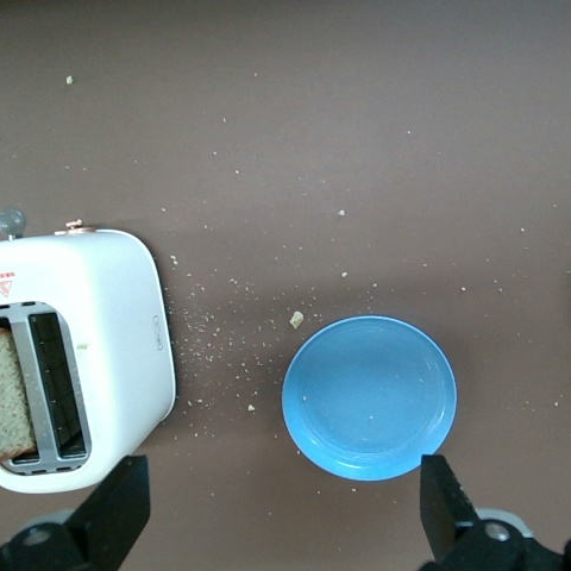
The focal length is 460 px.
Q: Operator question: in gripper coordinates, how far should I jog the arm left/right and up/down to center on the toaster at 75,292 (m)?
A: 0.185 m to the left; 0.043 m up
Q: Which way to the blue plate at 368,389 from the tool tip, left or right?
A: right
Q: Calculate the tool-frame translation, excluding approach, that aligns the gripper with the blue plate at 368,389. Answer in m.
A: 0.071 m to the right; 0.087 m down
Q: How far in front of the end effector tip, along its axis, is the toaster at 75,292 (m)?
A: about 0.212 m
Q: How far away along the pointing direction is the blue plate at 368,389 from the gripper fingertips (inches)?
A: about 14.6 in
